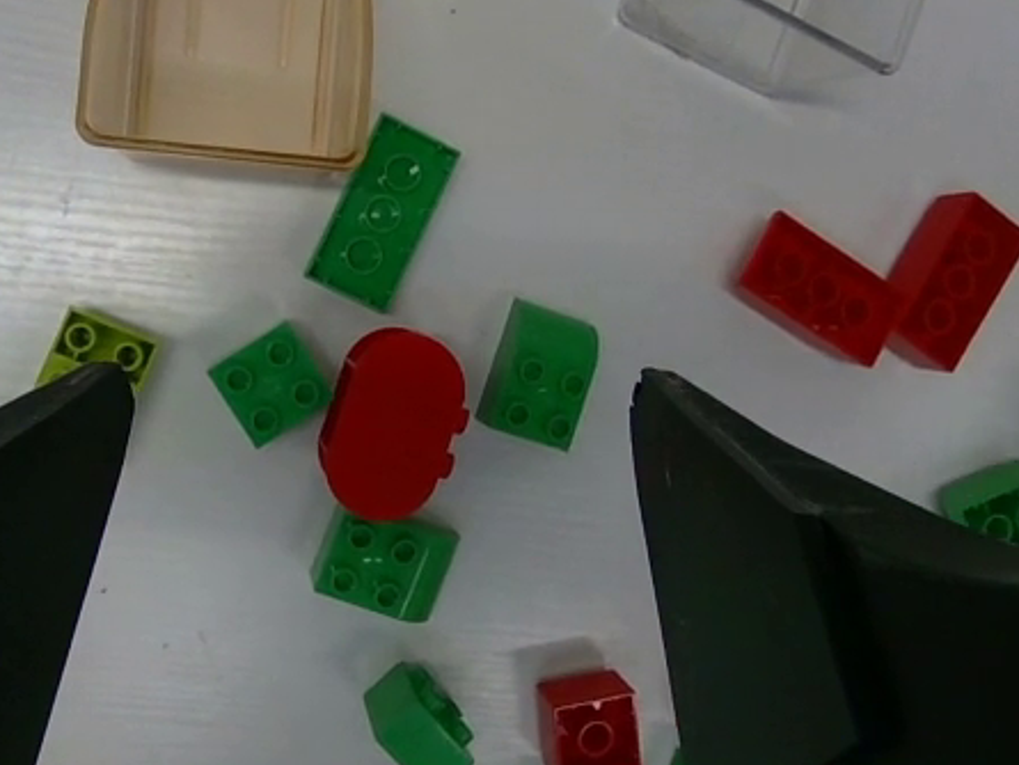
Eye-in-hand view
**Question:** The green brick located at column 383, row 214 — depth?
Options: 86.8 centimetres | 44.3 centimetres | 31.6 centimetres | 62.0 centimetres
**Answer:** 31.6 centimetres

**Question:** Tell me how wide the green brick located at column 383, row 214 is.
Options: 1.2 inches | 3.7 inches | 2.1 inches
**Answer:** 1.2 inches

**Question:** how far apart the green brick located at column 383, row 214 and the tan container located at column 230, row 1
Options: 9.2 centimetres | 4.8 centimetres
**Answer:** 9.2 centimetres

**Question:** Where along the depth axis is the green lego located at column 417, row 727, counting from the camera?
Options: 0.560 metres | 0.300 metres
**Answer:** 0.300 metres

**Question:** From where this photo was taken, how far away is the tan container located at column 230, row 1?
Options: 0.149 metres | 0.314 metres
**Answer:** 0.314 metres

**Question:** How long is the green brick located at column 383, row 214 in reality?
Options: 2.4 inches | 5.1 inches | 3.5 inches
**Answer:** 2.4 inches

